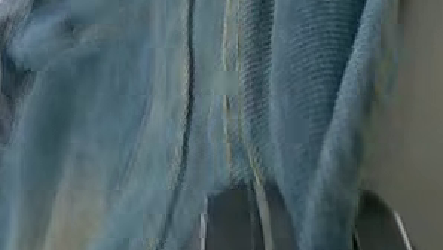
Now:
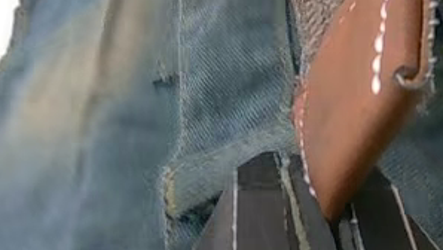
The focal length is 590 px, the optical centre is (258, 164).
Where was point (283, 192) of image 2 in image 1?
on the gripper
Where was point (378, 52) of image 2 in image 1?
moved
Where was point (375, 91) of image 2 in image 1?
moved
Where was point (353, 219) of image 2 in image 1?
on the gripper
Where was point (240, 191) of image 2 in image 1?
on the gripper
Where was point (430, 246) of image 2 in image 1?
on the gripper
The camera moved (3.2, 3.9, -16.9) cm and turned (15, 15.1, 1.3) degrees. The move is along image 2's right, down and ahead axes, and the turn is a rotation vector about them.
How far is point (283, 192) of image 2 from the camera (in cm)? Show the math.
In image 1: it moves with the camera, so can't triangulate
Depth by eye ~ 7.3 cm
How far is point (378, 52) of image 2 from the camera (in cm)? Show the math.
In image 1: it moved, so can't triangulate
Depth by eye ~ 6.1 cm
